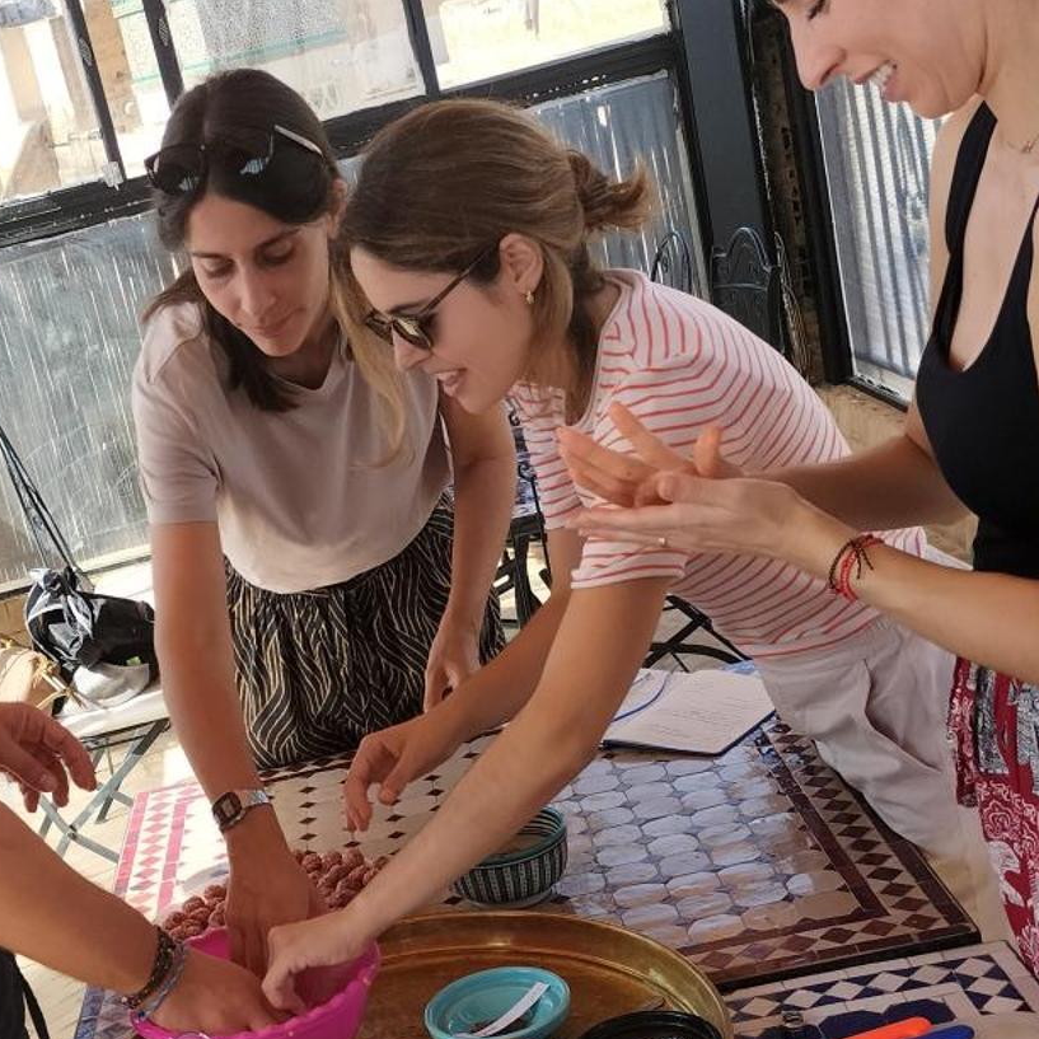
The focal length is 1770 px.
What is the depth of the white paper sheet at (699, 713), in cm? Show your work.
Edge pixels: (614, 718), (773, 717)
True size ≈ 20.5 cm
Apparent size = √((773 - 614)² + (718 - 717)²) = 159 px
Depth = focal length × true size / apparent size = 1770 × 20.5 / 159 = 228.2 cm
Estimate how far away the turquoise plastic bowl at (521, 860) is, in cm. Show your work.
Edge pixels: (460, 899), (563, 815)
True size ≈ 14.2 cm
Apparent size = √((563 - 460)² + (899 - 815)²) = 133 px
Depth = focal length × true size / apparent size = 1770 × 14.2 / 133 = 189.0 cm
